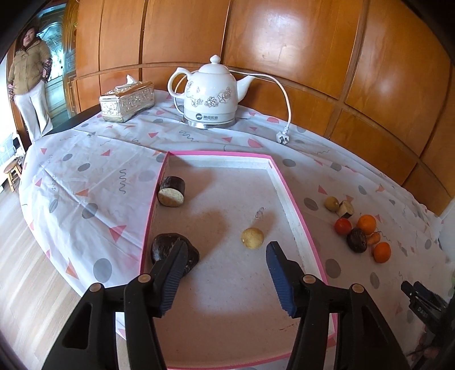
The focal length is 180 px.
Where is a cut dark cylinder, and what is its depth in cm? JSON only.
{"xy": [171, 193], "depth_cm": 21.2}
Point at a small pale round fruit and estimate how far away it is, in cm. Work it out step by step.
Pixel: (252, 236)
Edge pixels: (240, 238), (264, 238)
Span in the image = 264 - 240 = 24 px
Physical span ~ 2.6 cm
Depth = focal length * physical span / span in the image = 180 * 2.6 / 24 = 19.5 cm
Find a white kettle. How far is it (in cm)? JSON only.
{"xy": [212, 94], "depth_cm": 36.0}
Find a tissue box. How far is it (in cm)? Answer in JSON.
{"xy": [121, 103], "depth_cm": 38.4}
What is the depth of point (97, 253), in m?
0.164
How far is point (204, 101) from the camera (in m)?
0.371
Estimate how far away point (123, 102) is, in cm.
38.8
